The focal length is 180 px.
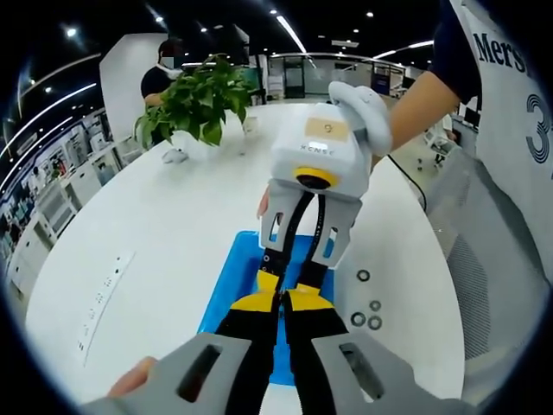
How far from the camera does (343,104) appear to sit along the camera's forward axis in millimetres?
104

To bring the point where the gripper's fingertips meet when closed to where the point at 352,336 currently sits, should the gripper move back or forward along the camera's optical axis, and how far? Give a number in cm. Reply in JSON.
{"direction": "back", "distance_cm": 6.2}

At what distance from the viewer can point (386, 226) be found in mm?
288

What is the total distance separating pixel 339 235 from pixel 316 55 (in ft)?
21.950

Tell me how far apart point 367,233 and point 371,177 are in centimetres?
19.9

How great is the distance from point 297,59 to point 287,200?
6739mm

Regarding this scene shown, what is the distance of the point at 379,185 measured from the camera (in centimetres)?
38.8

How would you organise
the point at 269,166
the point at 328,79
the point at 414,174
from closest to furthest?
the point at 269,166 < the point at 414,174 < the point at 328,79

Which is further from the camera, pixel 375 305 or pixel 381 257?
pixel 381 257

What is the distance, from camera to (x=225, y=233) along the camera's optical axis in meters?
0.307

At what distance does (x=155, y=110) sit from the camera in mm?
385

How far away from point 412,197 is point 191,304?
18.85 inches

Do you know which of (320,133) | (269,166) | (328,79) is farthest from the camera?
(328,79)

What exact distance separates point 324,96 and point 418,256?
6.571m

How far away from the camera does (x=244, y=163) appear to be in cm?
51.2

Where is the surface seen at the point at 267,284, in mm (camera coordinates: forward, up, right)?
(157, -70, -12)

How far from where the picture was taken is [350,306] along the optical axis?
0.631 ft

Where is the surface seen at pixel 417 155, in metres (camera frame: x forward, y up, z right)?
(2.431, 0.936, 2.405)

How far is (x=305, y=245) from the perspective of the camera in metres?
0.225

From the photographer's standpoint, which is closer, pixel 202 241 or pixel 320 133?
pixel 320 133

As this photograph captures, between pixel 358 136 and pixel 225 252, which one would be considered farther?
pixel 225 252

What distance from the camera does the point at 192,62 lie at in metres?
3.567

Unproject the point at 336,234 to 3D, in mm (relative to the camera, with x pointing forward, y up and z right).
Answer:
(151, -22, 48)

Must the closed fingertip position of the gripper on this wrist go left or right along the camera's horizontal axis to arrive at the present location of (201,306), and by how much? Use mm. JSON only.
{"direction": "left", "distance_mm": 108}

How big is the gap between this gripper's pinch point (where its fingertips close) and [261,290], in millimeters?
49

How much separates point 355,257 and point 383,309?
92 millimetres

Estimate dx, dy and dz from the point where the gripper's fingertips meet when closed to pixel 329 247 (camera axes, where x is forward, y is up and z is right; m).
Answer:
(0.044, 0.023, 0.042)
